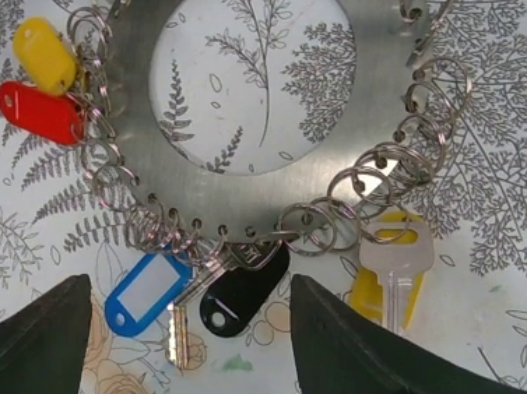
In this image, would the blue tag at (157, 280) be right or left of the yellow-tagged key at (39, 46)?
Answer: Right.
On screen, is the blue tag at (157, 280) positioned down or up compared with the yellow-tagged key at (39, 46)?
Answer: Down.
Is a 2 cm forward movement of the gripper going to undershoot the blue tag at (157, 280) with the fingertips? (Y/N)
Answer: Y.
